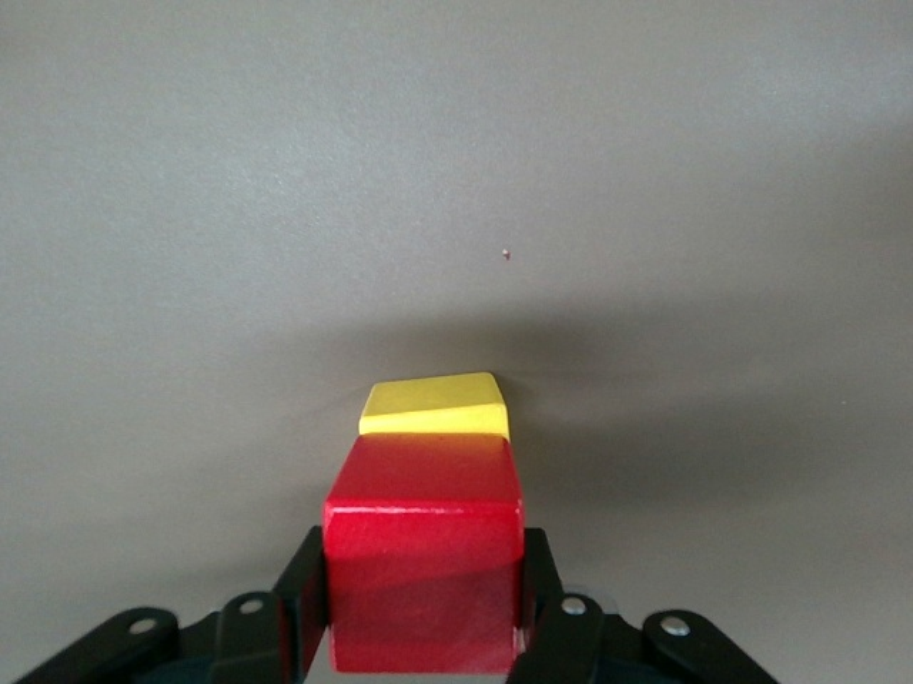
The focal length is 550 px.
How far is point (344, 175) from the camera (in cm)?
21.1
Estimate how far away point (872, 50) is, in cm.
21.6
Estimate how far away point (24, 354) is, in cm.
21.5
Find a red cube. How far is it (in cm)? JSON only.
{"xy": [422, 512], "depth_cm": 13.6}
